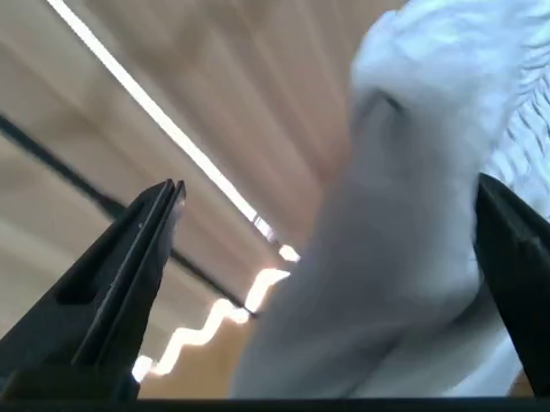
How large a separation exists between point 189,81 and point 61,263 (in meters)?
0.541

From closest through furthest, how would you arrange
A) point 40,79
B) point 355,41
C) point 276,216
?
point 40,79 → point 355,41 → point 276,216

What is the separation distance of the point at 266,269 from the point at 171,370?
49.0 cm

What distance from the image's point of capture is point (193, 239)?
104.5cm

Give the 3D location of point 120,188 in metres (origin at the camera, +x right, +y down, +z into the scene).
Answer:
(-0.345, -0.040, 0.850)

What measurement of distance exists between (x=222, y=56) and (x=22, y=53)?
34.1 cm

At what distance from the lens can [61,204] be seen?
82.3cm

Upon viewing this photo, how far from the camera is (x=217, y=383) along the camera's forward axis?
1205 mm

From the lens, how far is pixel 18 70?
2.105 feet

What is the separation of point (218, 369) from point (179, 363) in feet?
0.541

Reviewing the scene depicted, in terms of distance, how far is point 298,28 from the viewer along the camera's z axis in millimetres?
790

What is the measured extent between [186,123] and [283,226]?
475 millimetres

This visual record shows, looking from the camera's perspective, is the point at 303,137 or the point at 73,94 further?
the point at 303,137

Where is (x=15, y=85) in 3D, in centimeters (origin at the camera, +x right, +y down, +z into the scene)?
(-44.3, -20.7, 65.1)

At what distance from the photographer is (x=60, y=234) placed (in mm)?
861

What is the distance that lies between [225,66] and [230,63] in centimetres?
1.4

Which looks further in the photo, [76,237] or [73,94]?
[76,237]

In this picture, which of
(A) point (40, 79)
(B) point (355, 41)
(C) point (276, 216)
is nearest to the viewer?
(A) point (40, 79)

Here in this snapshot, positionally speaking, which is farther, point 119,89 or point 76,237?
point 76,237

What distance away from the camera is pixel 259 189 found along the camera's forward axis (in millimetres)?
1016

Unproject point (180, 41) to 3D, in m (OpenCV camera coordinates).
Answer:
(-0.180, -0.313, 0.715)

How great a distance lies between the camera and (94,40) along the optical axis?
2.102 feet

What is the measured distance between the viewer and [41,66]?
0.649 meters
